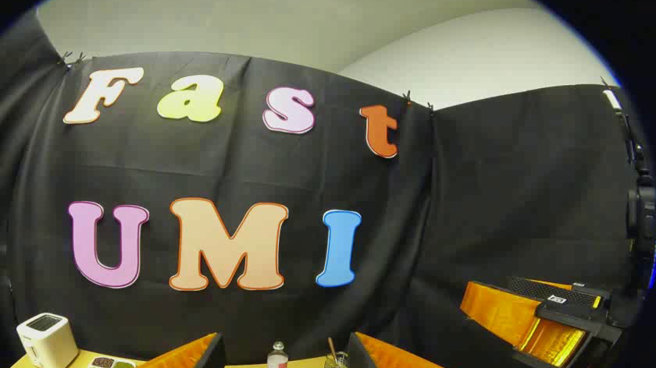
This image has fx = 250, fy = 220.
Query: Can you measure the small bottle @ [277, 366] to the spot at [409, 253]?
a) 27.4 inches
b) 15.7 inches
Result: a) 27.4 inches
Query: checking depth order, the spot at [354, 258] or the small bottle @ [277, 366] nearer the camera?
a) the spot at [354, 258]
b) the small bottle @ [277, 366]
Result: b) the small bottle @ [277, 366]
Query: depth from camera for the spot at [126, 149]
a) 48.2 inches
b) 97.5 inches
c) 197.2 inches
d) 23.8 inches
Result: d) 23.8 inches
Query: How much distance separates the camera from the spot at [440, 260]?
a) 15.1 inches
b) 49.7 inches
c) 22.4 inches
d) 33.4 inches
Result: d) 33.4 inches
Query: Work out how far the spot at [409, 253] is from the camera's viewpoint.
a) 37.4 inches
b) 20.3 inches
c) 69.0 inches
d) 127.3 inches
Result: a) 37.4 inches
